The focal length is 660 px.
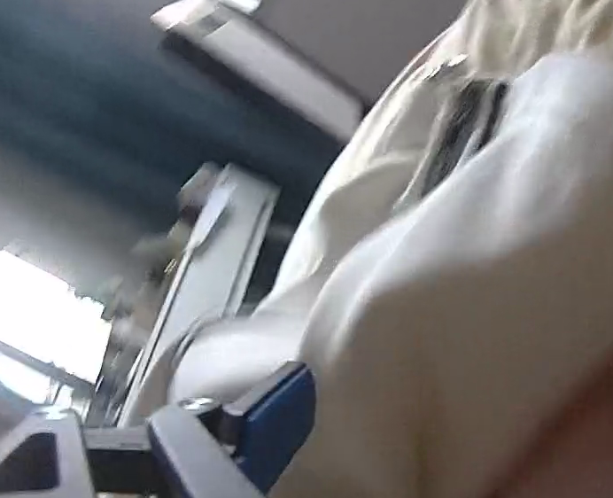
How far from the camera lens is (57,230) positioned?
6.574 feet

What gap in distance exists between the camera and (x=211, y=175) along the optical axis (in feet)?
5.830

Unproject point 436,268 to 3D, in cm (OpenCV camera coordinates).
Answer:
(2.5, 0.4, 12.5)

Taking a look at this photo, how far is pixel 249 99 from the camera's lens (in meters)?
0.877

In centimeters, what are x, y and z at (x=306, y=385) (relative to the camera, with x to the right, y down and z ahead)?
(-0.1, 2.6, 12.7)

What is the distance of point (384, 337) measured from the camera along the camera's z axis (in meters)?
0.129

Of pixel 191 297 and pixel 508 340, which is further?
pixel 191 297

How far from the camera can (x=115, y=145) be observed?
75.16 inches

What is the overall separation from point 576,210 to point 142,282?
196.2 cm

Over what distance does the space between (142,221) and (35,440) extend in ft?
6.762

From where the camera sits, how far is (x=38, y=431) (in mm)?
88

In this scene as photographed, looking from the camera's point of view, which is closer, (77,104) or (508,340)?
(508,340)

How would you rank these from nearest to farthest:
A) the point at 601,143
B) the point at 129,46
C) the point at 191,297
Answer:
the point at 601,143, the point at 191,297, the point at 129,46

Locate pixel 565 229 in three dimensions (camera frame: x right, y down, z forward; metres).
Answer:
(0.048, -0.003, 0.116)

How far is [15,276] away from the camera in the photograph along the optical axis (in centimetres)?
185.1

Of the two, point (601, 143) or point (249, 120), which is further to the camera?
point (249, 120)

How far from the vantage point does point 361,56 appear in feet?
5.095

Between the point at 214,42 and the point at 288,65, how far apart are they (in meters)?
0.185

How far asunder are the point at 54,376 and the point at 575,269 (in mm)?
1841

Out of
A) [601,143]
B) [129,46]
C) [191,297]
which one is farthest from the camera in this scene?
[129,46]

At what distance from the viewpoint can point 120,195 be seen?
2.032m

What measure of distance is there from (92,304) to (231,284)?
0.620 m

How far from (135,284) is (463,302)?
76.86 inches
